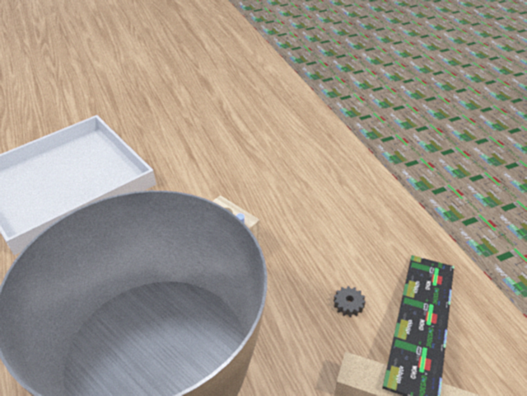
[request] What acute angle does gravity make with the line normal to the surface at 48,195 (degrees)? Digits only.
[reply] 0
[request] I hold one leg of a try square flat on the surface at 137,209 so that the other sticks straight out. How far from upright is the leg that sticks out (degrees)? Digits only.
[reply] 83
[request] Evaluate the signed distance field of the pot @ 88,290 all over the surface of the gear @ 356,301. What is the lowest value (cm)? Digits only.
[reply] 10
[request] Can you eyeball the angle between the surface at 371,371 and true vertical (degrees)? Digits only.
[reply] 90
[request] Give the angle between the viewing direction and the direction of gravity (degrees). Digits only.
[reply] 46
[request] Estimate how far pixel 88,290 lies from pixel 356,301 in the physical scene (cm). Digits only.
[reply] 29
